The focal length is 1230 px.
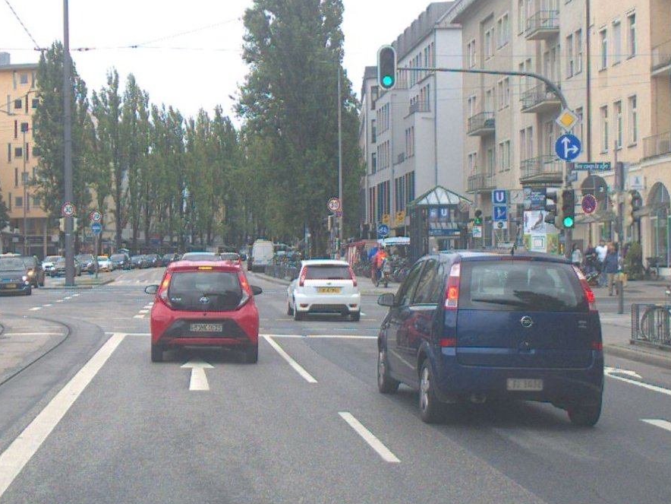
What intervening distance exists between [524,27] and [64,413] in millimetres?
67981

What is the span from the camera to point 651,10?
5638 centimetres

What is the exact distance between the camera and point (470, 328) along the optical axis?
1107cm

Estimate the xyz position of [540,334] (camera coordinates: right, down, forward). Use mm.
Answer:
(1812, 697, 11111)

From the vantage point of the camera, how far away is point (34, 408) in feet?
39.1

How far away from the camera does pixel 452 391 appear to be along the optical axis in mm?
11209

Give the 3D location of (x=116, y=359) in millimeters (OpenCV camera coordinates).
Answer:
(-3279, 1531, 18172)

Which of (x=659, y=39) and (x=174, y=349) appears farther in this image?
(x=659, y=39)

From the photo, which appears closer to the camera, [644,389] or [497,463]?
[497,463]

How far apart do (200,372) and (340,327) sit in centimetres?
1117

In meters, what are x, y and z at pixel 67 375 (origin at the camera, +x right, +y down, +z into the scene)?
(-3.41, 1.50, 15.38)

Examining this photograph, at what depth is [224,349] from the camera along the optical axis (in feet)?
57.8

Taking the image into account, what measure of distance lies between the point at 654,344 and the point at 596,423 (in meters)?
10.9

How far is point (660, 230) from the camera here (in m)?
54.7

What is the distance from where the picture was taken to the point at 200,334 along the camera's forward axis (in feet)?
56.8

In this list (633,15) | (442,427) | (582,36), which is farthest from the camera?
(582,36)

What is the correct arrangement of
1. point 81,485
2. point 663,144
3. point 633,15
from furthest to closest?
point 633,15
point 663,144
point 81,485

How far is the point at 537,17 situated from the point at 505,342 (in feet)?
216

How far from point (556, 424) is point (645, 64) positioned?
4782cm

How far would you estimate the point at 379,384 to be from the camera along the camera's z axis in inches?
604

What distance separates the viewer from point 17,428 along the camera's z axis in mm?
10552

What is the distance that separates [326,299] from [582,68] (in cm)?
3956

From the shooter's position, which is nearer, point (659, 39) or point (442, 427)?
point (442, 427)
